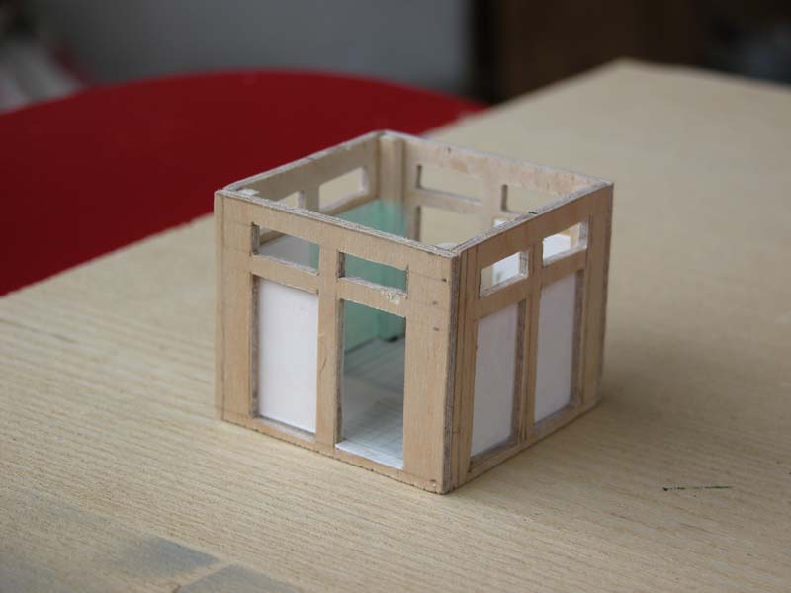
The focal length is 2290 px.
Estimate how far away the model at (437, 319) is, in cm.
38.5
